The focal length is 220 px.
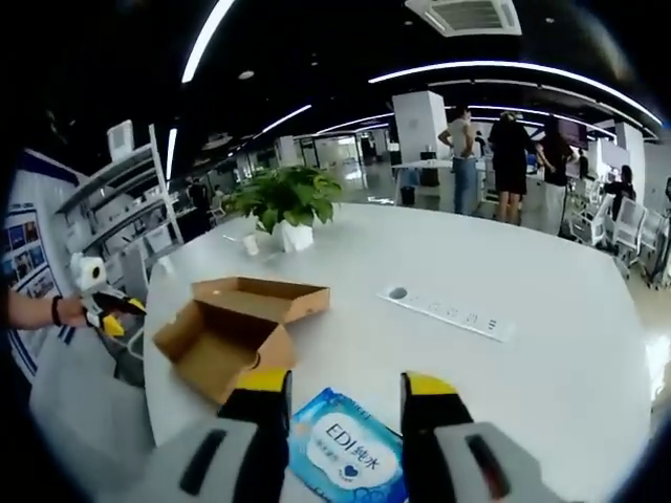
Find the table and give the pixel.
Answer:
(567, 346)

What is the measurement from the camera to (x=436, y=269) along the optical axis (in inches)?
20.55

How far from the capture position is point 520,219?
2047 millimetres

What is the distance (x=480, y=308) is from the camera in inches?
14.81

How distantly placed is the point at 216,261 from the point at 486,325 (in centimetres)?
99.5

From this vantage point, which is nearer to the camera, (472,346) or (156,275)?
(472,346)

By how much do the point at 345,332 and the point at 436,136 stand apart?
546.2 cm

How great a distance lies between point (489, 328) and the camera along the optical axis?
329mm

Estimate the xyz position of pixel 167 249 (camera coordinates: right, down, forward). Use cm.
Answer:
(-175.7, -19.6, 166.1)

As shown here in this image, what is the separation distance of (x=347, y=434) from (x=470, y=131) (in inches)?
103.25

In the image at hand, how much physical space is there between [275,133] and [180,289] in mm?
6246

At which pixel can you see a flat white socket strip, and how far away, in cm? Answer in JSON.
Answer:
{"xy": [446, 310], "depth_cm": 39.7}

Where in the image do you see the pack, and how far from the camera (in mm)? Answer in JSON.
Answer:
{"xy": [346, 445], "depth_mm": 190}

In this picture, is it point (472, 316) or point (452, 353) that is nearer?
point (452, 353)

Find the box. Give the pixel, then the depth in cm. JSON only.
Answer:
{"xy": [225, 330], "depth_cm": 42.6}

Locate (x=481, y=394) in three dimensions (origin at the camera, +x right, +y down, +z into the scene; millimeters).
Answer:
(194, 177, 232)

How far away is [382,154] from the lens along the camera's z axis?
547.6cm

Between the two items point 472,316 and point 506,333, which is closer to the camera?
point 506,333

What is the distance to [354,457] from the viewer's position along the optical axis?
17.6 cm

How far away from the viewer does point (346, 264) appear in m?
0.63

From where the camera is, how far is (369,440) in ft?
0.63
